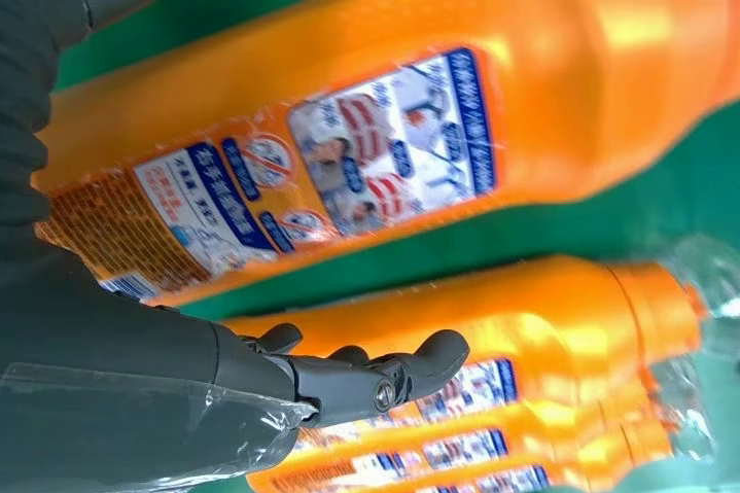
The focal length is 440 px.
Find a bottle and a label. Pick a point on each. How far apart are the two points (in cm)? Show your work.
Bottle: pixel (363, 120), depth: about 13.3 cm
Label: pixel (393, 138), depth: about 13.7 cm
Offset across the image: about 1.0 cm
Depth offset = 13.7 - 13.3 = 0.4 cm
Straight-line distance = sqrt(offset across the image^2 + depth offset^2) = sqrt(1.0^2 + 0.4^2) = 1.1 cm
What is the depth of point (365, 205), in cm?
15.1
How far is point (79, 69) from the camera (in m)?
0.18
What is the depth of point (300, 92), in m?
0.13
